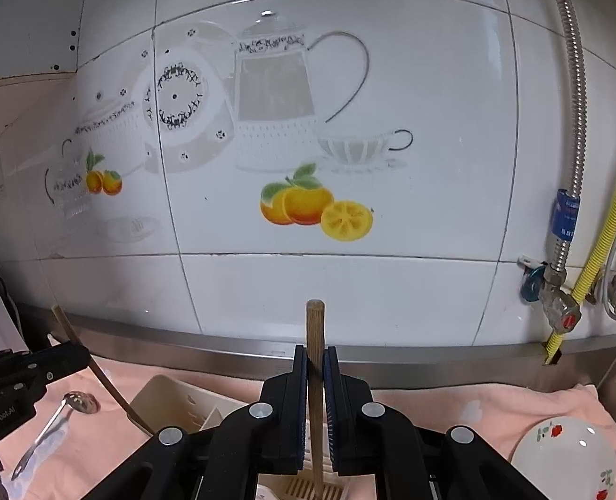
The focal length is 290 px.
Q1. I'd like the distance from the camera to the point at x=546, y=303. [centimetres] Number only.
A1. 20.4

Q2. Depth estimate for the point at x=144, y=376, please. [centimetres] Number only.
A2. 33.8

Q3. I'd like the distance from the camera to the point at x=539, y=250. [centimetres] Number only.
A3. 22.9

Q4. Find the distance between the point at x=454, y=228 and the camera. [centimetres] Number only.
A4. 23.9

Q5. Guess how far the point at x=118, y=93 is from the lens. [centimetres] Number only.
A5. 22.4

